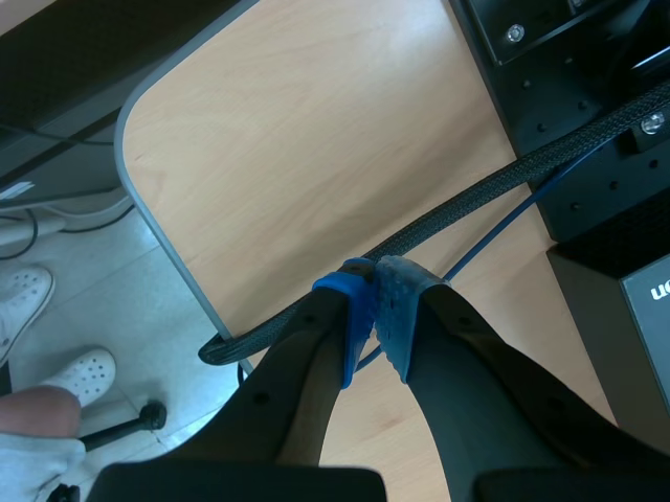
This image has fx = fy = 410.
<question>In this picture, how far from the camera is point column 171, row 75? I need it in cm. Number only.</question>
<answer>26</answer>
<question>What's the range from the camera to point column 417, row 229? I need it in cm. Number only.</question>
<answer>26</answer>
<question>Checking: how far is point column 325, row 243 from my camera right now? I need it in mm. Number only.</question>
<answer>287</answer>
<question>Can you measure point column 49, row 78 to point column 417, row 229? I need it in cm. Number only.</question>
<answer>36</answer>
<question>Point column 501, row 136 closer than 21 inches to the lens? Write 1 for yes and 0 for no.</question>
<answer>1</answer>
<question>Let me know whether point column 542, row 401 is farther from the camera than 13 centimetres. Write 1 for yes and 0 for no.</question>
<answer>0</answer>
